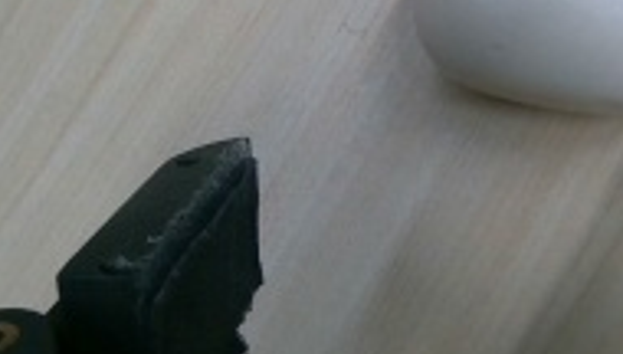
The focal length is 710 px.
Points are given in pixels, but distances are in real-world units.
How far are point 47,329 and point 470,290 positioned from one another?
0.267ft

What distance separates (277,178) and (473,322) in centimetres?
4.8

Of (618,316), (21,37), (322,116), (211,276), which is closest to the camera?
(211,276)

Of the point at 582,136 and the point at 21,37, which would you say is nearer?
the point at 582,136

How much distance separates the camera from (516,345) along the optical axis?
5.05 inches

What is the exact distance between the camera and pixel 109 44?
0.534 ft

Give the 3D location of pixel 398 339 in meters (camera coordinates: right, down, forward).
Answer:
(0.017, 0.030, 0.134)

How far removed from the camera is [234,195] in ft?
0.299

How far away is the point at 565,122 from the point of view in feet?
0.435

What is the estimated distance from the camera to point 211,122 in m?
0.153

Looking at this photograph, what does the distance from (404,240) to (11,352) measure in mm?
82

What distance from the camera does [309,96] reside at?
148 millimetres

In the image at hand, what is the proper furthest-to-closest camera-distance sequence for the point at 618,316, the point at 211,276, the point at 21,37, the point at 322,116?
the point at 21,37 > the point at 322,116 > the point at 618,316 > the point at 211,276

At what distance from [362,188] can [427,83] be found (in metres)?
0.025

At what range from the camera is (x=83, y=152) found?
0.160 meters

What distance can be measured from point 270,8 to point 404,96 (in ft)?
0.118

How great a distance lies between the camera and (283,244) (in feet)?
0.472

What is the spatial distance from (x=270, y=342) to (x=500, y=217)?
0.050 meters

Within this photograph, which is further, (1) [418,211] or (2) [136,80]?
(2) [136,80]

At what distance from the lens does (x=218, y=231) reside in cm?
8.6

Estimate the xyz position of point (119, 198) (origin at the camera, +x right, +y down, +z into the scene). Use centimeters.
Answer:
(-3.8, 0.4, 15.5)

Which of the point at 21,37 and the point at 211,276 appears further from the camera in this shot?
the point at 21,37

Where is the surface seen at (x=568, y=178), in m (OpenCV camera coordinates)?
(0.049, 0.000, 0.131)
